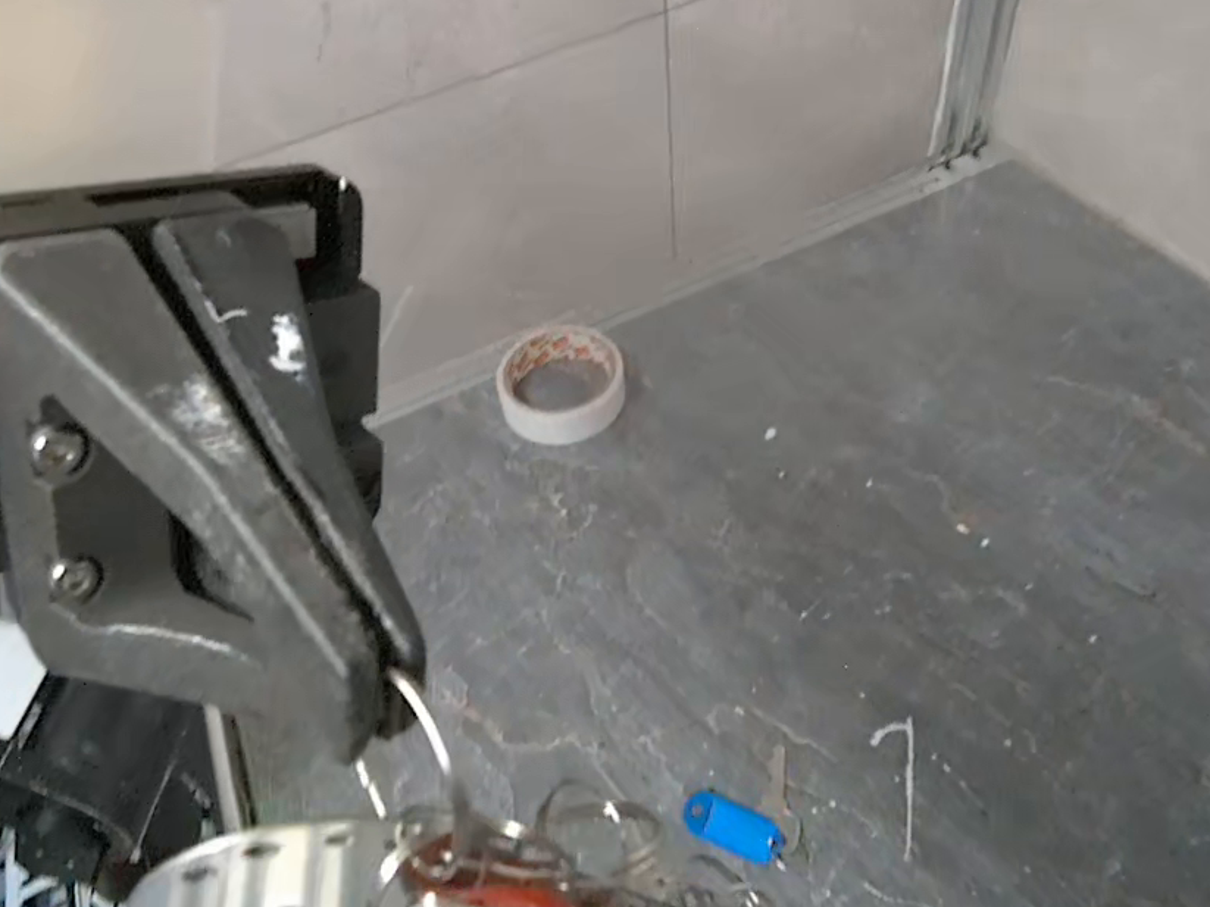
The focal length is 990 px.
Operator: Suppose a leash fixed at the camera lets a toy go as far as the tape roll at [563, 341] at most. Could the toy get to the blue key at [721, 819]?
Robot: yes
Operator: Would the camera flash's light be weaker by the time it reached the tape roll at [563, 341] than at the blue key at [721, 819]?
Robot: yes
